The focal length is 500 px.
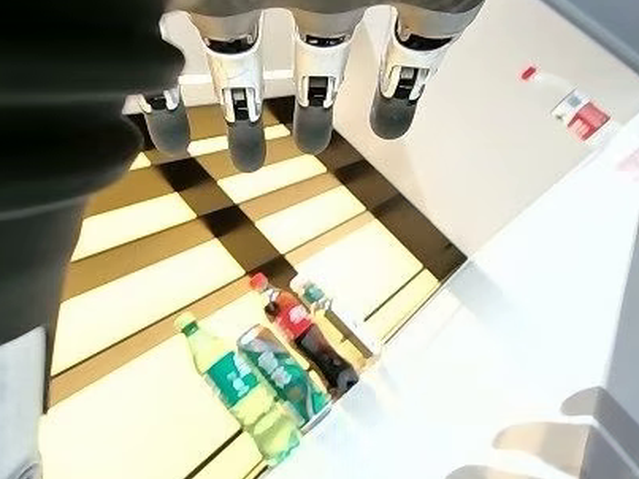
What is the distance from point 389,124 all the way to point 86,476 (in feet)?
2.010

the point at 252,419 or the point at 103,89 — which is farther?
the point at 252,419

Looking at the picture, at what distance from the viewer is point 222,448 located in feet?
2.280

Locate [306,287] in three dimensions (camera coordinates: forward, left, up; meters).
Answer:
(0.832, 0.022, -0.081)

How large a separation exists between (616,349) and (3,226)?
0.605 feet

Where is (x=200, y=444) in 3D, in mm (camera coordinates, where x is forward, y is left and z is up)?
(682, 168, -292)

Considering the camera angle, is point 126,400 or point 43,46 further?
point 126,400

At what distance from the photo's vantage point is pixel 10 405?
0.067 m

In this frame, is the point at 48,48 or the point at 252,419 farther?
the point at 252,419

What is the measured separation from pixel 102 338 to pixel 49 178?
75.2cm

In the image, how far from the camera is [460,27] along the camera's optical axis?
122mm

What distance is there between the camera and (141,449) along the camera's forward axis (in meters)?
0.639

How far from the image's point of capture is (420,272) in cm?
128.8

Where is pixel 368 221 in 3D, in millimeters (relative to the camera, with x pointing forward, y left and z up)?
(1340, -124, 45)

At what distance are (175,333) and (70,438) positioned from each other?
231mm

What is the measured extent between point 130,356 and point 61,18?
0.752 m

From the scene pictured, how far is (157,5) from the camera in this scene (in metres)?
0.063

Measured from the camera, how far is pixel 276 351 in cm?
67.0

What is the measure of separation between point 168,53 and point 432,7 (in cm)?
6.0

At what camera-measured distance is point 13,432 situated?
6.8 centimetres

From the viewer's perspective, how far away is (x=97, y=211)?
0.905 m
